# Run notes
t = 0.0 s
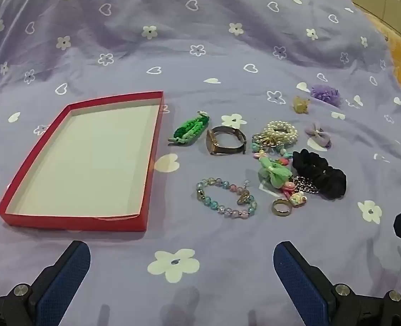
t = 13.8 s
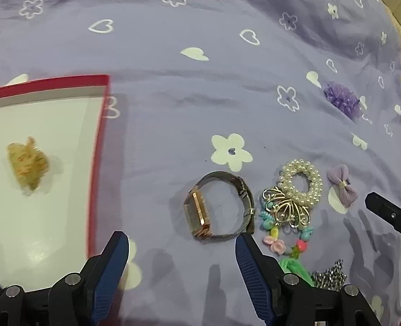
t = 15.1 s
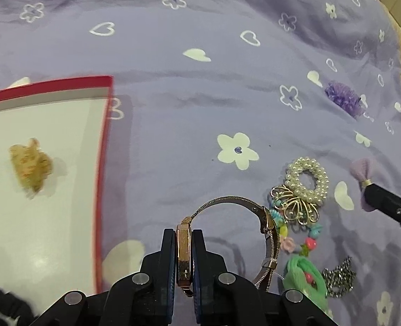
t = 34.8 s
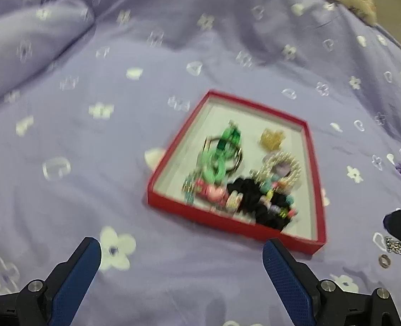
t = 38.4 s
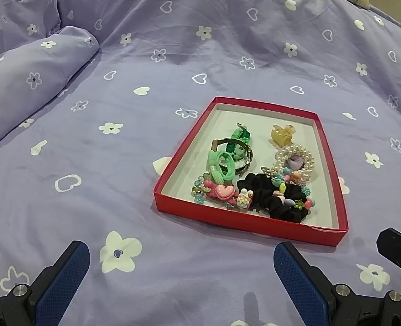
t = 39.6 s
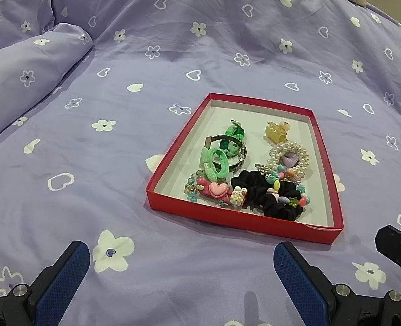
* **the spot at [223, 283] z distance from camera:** 0.137 metres
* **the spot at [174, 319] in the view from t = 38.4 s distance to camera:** 0.124 metres
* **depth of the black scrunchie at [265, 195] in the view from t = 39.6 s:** 0.228 metres
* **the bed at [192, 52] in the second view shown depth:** 0.273 metres
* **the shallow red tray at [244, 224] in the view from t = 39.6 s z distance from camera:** 0.208 metres
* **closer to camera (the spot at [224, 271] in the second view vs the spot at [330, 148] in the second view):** the spot at [224, 271] in the second view
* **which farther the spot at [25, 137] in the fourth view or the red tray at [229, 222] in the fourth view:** the spot at [25, 137] in the fourth view
